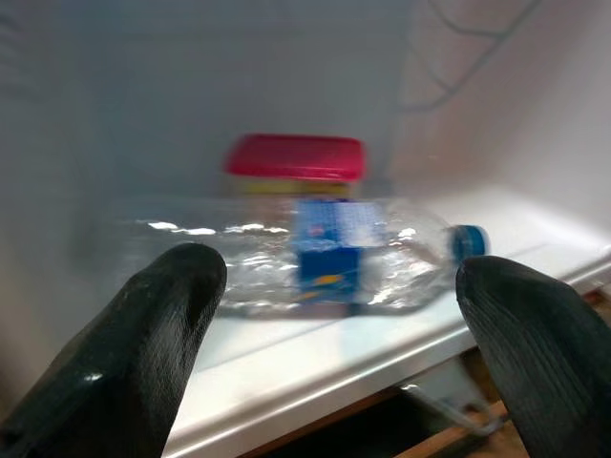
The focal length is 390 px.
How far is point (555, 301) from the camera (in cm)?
6.8
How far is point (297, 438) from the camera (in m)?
0.20
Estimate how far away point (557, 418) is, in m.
0.06
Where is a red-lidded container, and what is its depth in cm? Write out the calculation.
Pixel: (268, 164)
Edges: (226, 163), (364, 166)
Apparent size = sqrt((364 - 226)^2 + (166 - 163)^2) = 138 px
True size ≈ 8.6 cm
Distance = focal length * true size / apparent size = 390 * 8.6 / 138 = 24.3 cm
